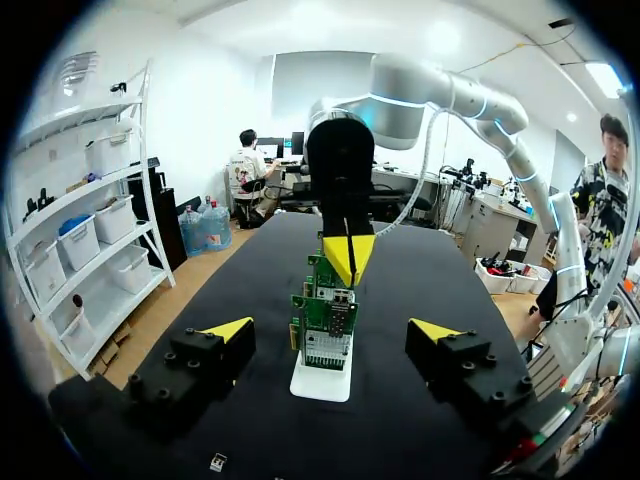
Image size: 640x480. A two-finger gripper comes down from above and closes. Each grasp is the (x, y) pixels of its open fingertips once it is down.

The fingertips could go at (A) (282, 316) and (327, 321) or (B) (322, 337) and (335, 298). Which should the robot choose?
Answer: B

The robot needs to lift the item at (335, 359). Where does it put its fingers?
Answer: [[283, 313], [365, 315]]

